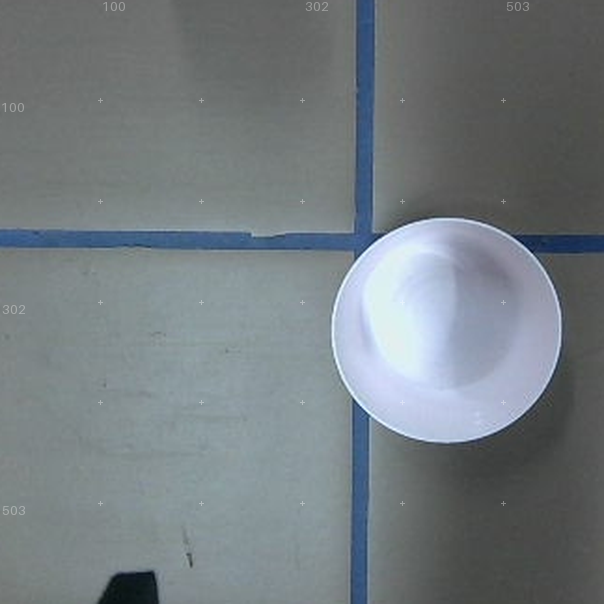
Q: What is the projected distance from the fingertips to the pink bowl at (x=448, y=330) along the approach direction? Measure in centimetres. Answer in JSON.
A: {"value_cm": 33.0}
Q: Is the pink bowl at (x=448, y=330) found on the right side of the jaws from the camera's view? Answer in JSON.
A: {"value": true}
